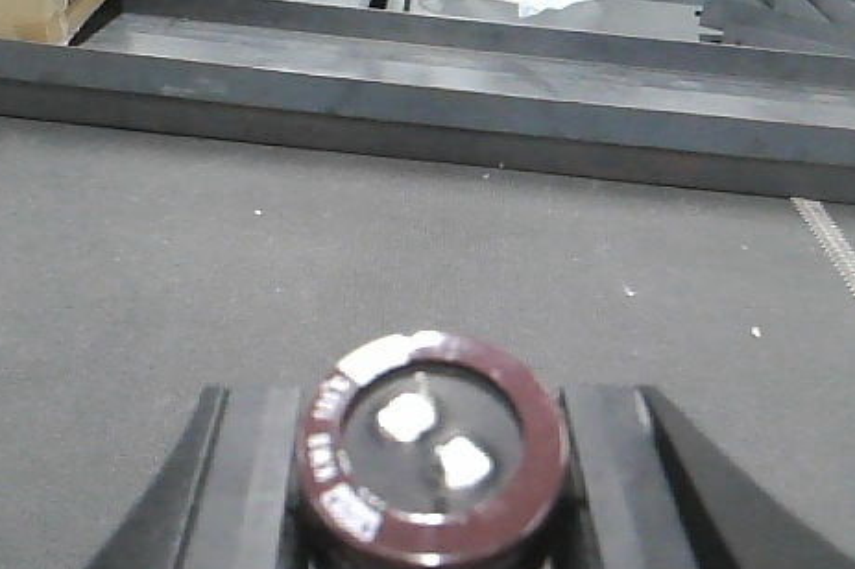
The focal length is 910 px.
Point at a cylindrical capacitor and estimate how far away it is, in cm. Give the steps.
Pixel: (433, 438)
Endpoints: (305, 504), (553, 504)
Size in the image = 553 - 305 = 248 px
Physical size ≈ 2.5 cm
Depth = focal length · physical size / size in the image = 910 · 2.5 / 248 = 9.2 cm
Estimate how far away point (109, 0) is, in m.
1.041
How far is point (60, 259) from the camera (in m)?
0.672
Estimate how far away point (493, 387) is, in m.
0.106
